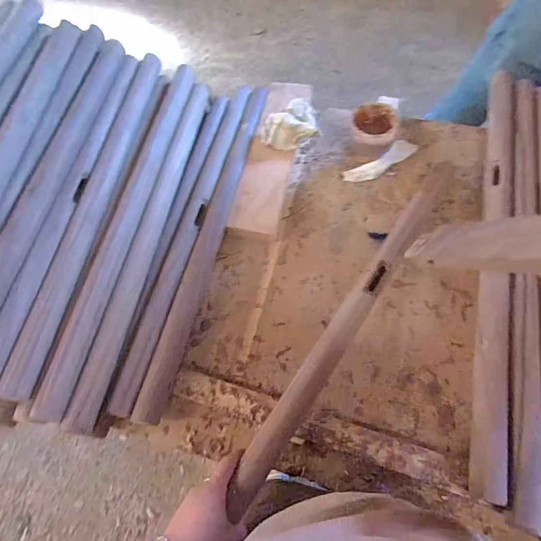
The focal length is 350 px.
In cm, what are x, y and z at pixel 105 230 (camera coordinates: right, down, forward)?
(-26.9, -6.6, 58.0)

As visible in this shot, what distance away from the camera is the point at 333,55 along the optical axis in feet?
6.222

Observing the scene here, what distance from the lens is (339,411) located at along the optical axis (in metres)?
0.515

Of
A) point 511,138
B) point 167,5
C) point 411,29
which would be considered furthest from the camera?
point 167,5

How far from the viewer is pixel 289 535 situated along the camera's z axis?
22.4 centimetres

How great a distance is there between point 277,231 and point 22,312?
1.365 feet

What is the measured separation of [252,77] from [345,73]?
1.617 ft

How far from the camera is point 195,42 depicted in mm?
2082

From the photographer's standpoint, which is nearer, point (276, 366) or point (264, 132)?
point (276, 366)

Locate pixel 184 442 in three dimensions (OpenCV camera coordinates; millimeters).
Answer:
(-125, 251, 517)

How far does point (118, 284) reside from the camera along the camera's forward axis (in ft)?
1.843

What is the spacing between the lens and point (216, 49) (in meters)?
2.076

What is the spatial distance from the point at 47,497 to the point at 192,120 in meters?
1.270

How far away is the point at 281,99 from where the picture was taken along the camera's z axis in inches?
29.65

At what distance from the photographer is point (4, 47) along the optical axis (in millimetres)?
605

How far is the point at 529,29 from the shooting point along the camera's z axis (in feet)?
2.357

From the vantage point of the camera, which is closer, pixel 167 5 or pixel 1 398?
pixel 1 398

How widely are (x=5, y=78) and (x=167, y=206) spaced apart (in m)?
0.331

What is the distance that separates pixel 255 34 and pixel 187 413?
2.312 meters

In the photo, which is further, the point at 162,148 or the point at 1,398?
the point at 162,148

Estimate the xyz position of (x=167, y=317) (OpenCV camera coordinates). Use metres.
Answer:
(-0.165, 0.075, 0.564)

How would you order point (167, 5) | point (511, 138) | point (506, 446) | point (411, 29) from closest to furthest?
point (506, 446) → point (511, 138) → point (411, 29) → point (167, 5)

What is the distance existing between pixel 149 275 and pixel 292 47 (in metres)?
1.948
